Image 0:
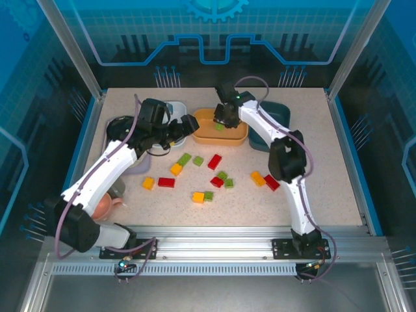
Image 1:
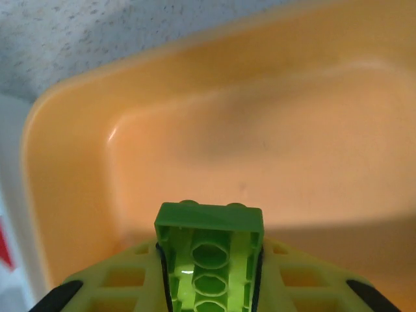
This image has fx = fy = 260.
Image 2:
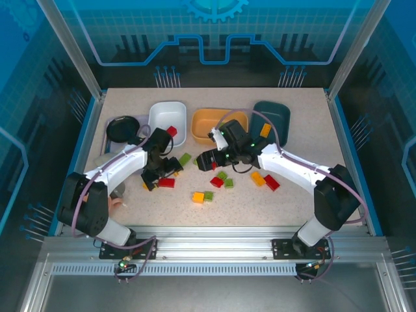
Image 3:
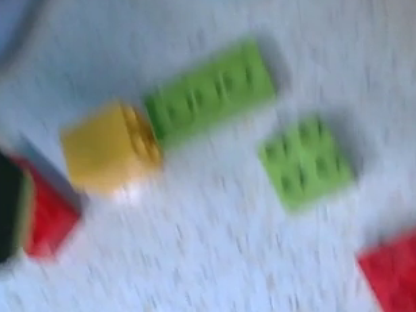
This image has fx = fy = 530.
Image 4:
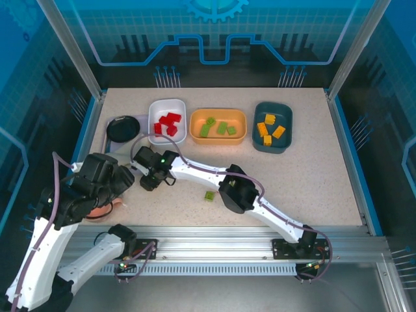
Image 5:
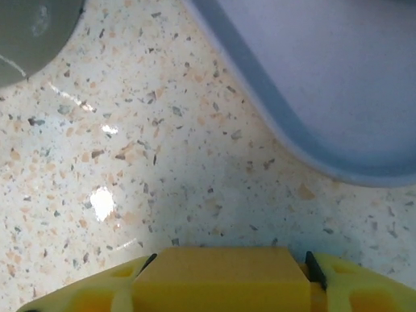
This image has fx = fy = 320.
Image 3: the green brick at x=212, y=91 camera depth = 27 centimeters.
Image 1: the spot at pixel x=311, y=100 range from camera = 15 centimeters.
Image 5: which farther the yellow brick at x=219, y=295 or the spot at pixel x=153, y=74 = The spot at pixel x=153, y=74.
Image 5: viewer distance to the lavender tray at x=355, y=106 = 9 centimeters.
